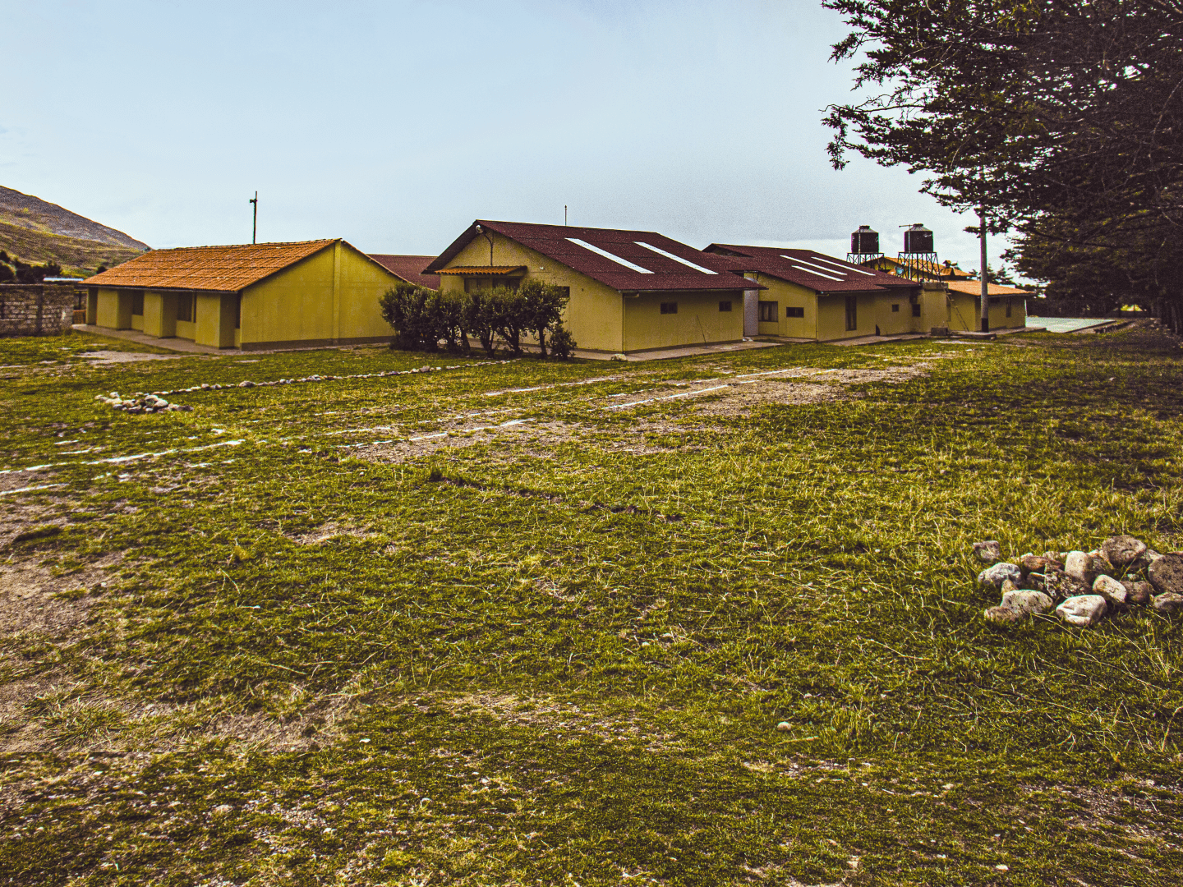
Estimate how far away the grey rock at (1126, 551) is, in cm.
613.3
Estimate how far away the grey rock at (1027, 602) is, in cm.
553.1
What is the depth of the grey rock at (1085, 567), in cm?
595.3
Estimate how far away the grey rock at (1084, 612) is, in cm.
539.1
